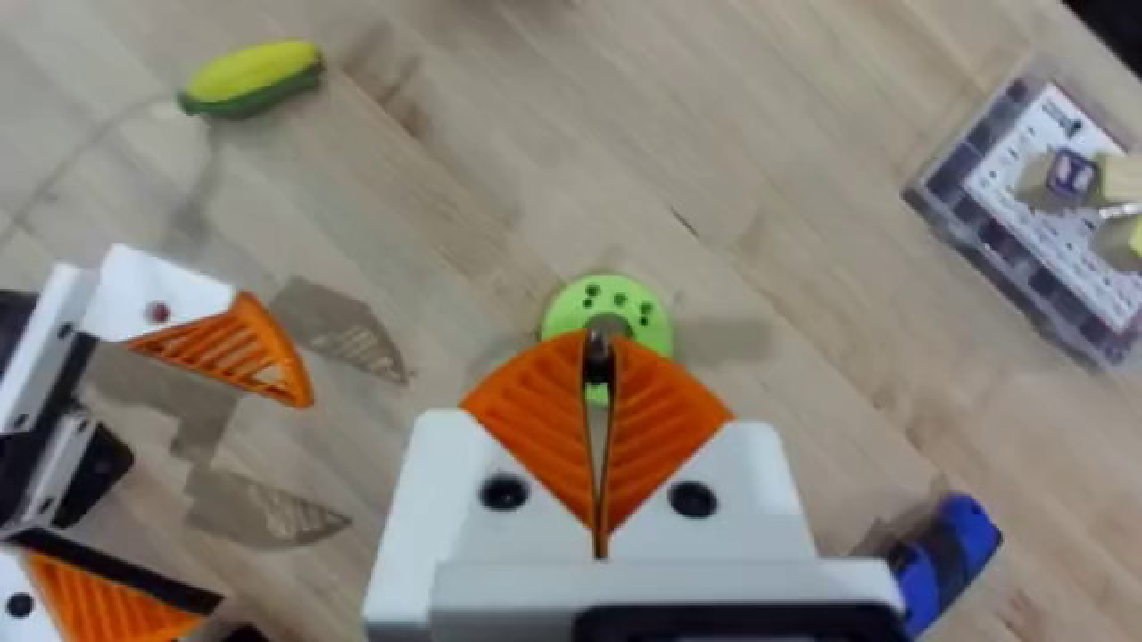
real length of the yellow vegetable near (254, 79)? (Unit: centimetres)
9.9 cm.
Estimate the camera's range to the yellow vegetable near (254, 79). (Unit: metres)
0.420 m.
